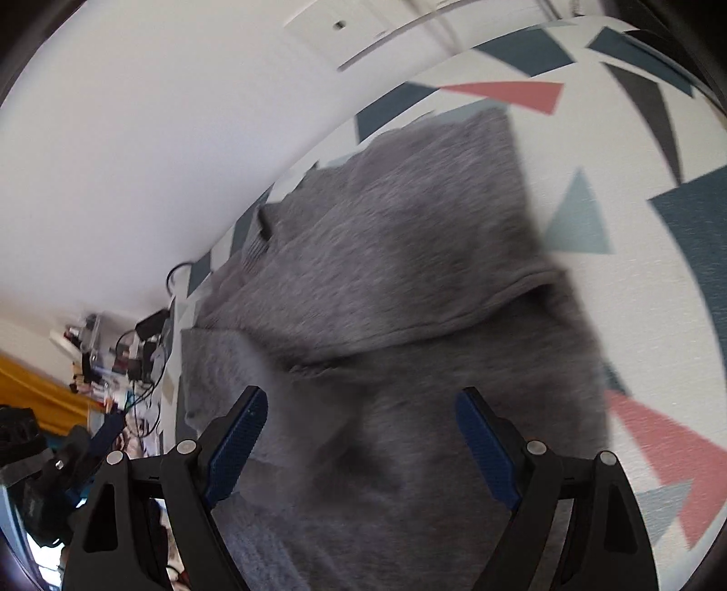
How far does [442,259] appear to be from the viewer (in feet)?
0.479

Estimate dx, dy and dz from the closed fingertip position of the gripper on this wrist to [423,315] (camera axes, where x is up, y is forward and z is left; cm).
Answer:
(3.2, 1.7, -3.2)

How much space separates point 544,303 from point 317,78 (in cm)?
31.7

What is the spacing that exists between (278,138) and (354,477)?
373 mm

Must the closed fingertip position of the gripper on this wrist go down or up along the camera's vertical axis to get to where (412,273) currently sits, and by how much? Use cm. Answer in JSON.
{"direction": "up", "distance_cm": 5.5}

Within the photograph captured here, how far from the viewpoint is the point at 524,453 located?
0.210 feet

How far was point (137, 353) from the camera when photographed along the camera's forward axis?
58.5 cm

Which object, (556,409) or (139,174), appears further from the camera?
(139,174)

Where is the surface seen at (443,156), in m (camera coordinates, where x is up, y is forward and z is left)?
(0.101, 0.161, -0.056)

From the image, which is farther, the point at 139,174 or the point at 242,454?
the point at 139,174

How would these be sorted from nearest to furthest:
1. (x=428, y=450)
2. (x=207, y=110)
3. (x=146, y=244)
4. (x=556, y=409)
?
(x=556, y=409) < (x=428, y=450) < (x=207, y=110) < (x=146, y=244)

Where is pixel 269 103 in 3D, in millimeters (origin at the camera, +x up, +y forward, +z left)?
(245, 255, 109)

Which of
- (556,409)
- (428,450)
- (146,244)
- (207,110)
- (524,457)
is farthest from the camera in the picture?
(146,244)

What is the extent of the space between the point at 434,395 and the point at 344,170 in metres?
0.218

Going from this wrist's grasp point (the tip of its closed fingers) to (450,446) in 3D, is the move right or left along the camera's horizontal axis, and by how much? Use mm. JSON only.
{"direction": "right", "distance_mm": 45}

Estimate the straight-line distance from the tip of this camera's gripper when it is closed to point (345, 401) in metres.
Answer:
0.045

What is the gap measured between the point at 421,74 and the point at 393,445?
36.4cm

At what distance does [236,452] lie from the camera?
0.076 meters

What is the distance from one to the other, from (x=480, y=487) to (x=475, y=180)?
0.167 meters

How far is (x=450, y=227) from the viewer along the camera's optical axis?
0.147 meters

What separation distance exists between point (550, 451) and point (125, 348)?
3.229ft

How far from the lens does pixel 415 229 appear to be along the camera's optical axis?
159 mm

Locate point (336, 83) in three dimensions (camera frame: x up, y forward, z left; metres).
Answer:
(0.257, 0.243, 0.027)

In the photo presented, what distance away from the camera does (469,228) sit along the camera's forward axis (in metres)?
0.140

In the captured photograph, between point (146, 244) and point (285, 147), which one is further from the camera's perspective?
point (146, 244)

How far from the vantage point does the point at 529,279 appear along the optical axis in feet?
0.368

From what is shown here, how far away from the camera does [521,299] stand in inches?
4.99
